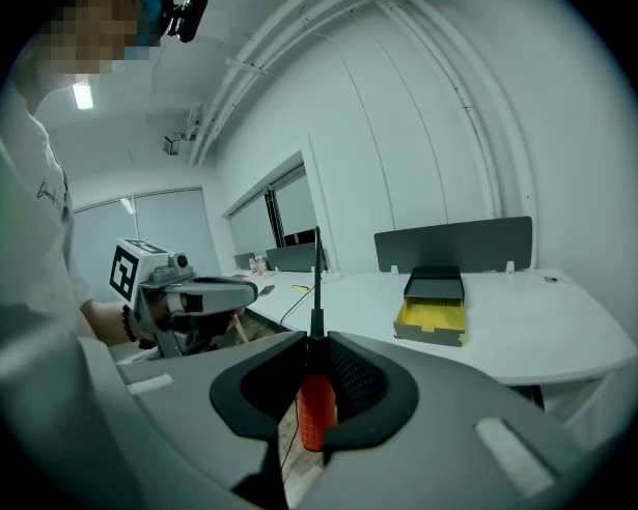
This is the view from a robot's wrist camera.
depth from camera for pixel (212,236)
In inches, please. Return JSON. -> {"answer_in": 94.1}
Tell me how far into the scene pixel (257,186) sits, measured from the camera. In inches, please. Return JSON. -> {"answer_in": 66.2}
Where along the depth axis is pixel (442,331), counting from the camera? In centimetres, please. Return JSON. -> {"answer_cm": 31.5}
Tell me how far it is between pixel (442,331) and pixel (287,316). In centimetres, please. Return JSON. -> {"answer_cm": 58.9}
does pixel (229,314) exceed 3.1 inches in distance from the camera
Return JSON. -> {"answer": true}
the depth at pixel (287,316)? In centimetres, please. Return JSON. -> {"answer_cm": 67.7}
